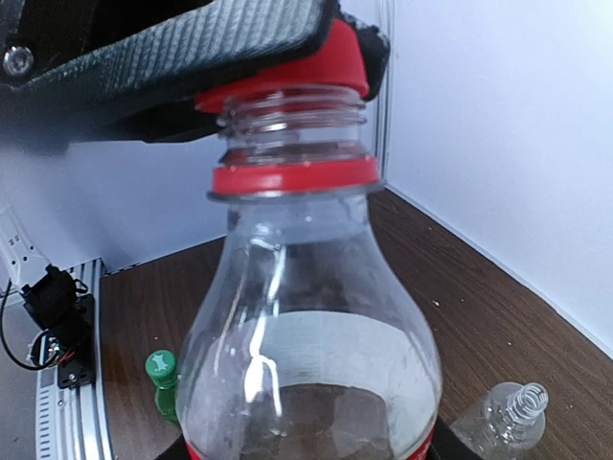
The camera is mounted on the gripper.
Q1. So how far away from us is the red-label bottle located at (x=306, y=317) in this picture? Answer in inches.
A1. 2

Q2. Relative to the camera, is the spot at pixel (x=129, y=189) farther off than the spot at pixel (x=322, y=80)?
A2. yes

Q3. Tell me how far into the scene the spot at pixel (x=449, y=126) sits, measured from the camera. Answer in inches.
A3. 24

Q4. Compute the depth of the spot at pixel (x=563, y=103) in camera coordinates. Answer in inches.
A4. 15

